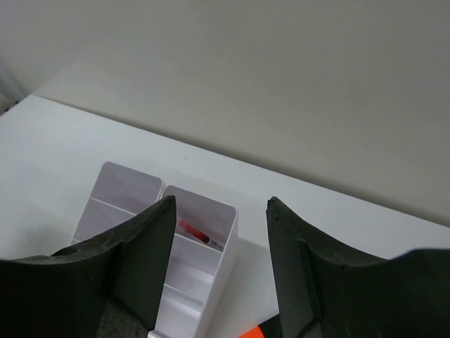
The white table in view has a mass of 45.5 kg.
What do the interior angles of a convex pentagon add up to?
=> The interior angles of a convex pentagon add up to 540 degrees.
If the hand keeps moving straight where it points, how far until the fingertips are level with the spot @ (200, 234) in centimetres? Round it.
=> 8 centimetres
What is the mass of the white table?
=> 45.5 kg
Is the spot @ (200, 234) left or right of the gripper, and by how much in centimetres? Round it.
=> Left: 3 centimetres
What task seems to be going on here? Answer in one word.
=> Tidying
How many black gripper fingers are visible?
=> Two fingers
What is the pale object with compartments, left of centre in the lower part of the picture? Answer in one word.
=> Organizer
